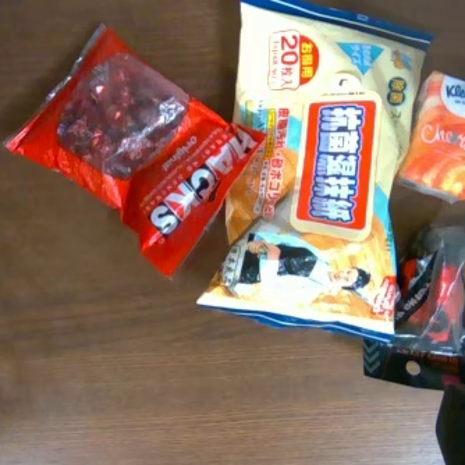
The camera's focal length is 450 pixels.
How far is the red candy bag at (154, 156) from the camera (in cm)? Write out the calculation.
Physical size ~ 13.7 cm
Endpoints: (62, 82), (218, 208)
Apparent size = sqrt((218 - 62)**2 + (208 - 82)**2) = 201 px
Depth = focal length * physical size / apparent size = 450 * 13.7 / 201 = 30.7 cm
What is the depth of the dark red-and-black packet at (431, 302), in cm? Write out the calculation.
Physical size ~ 12.6 cm
Endpoints: (410, 384), (454, 216)
Apparent size = sqrt((454 - 410)**2 + (384 - 216)**2) = 174 px
Depth = focal length * physical size / apparent size = 450 * 12.6 / 174 = 32.6 cm
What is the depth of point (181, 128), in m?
0.304
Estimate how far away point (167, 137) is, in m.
0.304
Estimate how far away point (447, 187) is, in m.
0.303
